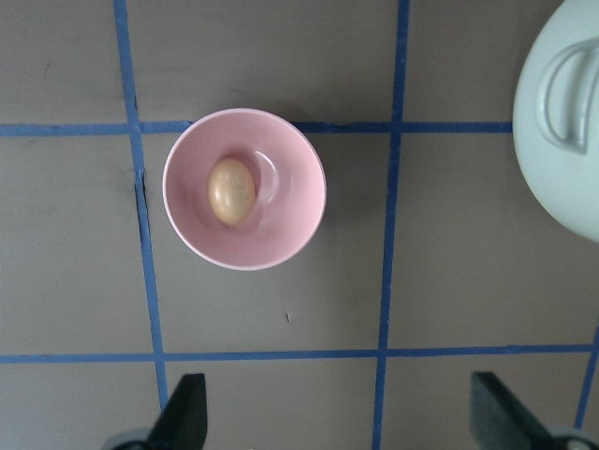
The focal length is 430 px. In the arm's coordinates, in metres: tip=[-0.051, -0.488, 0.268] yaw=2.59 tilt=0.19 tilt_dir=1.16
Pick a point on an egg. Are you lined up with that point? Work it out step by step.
Egg: at (231, 189)
Going straight down, the gripper lands at: (309, 218)
Gap right in the picture ~ -0.066 m
Gap up in the picture ~ 0.024 m
Picture right, in the arm's axes = (cos(yaw), sin(yaw)) = (cos(2.59), sin(2.59)) = (-0.852, 0.524)
Picture up, in the arm's axes = (-sin(yaw), cos(yaw)) = (-0.524, -0.852)
Move = gap right * picture right + gap up * picture up = -0.066 * (-0.852, 0.524) + 0.024 * (-0.524, -0.852) = (0.044, -0.055) m
New position = tip + move = (-0.051, -0.488) + (0.044, -0.055) = (-0.007, -0.543) m
Length of the move = sqrt(0.044**2 + (-0.055)**2) = 0.070 m
Lined up (within 0.02 m)? 0.070 >= 0.02, so no
